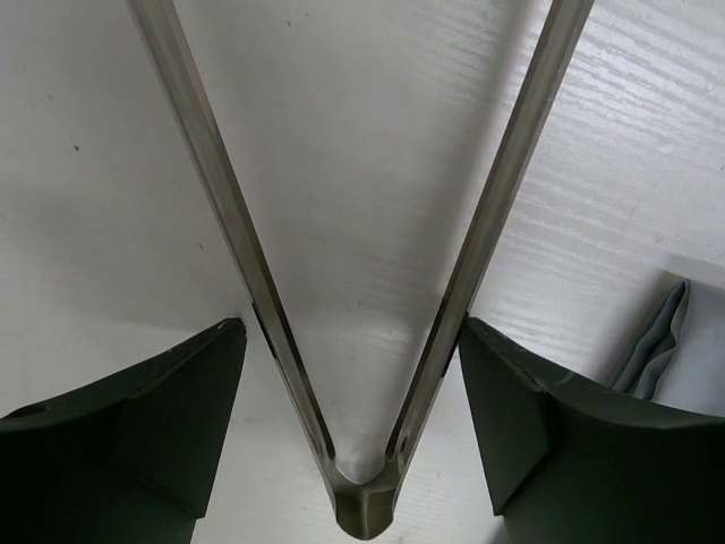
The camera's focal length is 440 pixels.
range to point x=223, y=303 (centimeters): 15
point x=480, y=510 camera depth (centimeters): 19
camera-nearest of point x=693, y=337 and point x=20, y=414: point x=20, y=414
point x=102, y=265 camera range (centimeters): 14
